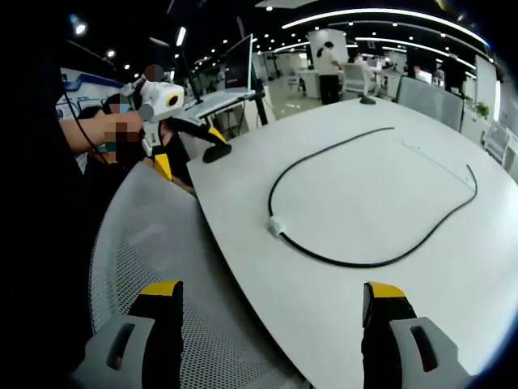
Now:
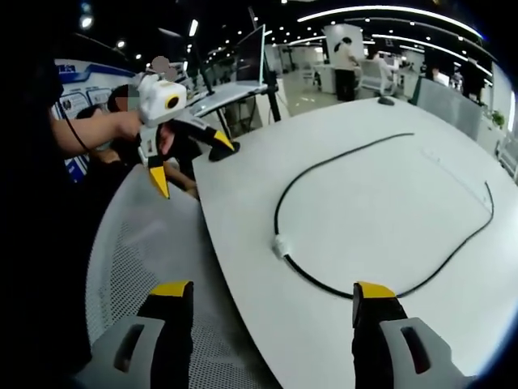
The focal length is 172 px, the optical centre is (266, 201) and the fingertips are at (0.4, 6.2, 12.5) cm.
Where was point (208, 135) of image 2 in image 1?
[203, 130]
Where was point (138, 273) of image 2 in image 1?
[144, 271]
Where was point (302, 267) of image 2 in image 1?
[296, 242]
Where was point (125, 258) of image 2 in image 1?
[130, 255]
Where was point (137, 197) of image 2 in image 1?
[138, 196]
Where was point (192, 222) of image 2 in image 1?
[191, 218]
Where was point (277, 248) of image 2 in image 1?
[273, 228]
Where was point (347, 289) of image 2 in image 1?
[341, 258]
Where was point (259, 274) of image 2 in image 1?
[257, 252]
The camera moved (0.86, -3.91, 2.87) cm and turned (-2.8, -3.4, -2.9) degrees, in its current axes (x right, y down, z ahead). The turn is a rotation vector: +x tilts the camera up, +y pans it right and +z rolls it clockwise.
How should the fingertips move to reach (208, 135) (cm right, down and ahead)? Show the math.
Same point in image 1: (203, 130)
Lens distortion: too large to triangulate
Depth: about 28.3 cm
Right of the camera: about -10.6 cm
Down from the camera: about -11.9 cm
From the fingertips = (right, down, depth) - fingertips = (-10.6, -11.9, 28.3) - (0.4, 6.2, 12.5) = (-11.0, -18.1, 15.8) cm
If I closed now, would that point be between the fingertips? no
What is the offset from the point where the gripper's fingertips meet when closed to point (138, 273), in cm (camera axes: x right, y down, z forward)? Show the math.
Same point in image 1: (144, 271)
Lens distortion: too large to triangulate
Depth: about 16.2 cm
Right of the camera: about -16.6 cm
Down from the camera: about 9.4 cm
From the fingertips = (right, down, depth) - fingertips = (-16.6, 9.4, 16.2) - (0.4, 6.2, 12.5) = (-17.0, 3.2, 3.7) cm
If I closed now, would that point be between the fingertips? no
